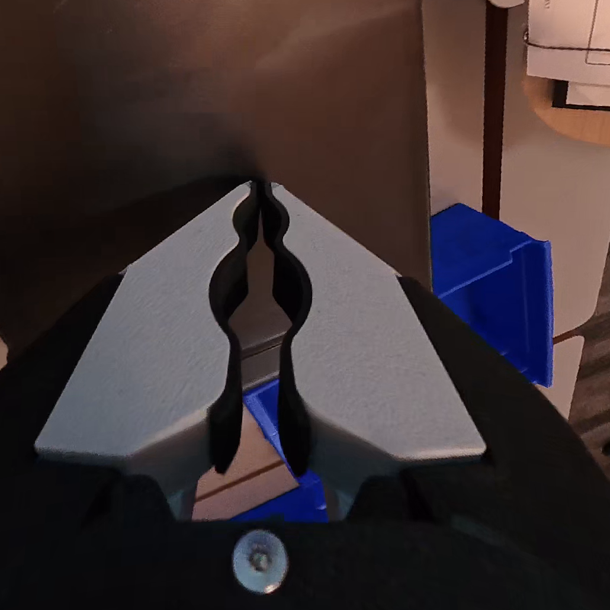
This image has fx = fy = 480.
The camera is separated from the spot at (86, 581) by 0.051 m.
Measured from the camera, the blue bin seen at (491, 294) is 0.532 m away.
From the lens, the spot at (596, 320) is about 2.184 m away.
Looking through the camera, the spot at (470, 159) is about 0.453 m away.
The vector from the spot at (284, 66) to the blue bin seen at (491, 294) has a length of 0.453 m.
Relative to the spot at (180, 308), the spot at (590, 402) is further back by 2.563 m.
